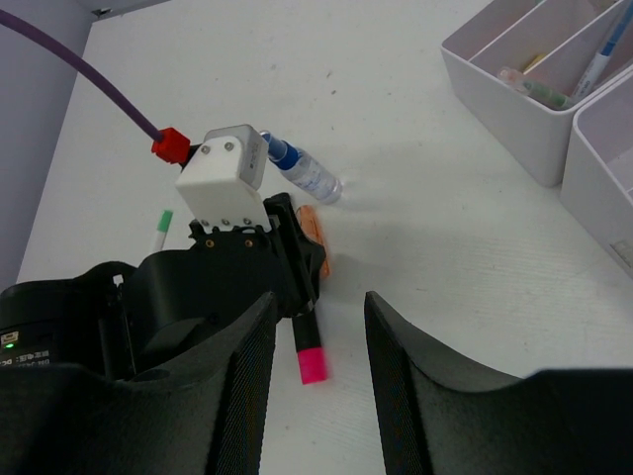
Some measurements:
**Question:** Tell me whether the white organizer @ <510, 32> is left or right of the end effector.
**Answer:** right

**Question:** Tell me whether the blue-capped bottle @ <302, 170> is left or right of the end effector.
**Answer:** left

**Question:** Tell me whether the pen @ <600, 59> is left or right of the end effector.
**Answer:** right

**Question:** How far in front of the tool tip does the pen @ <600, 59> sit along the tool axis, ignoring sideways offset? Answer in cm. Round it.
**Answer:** about 18 cm

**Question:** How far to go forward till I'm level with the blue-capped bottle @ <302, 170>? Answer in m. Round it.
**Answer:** about 0.20 m

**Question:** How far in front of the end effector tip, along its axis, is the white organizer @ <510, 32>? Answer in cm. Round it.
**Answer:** about 23 cm

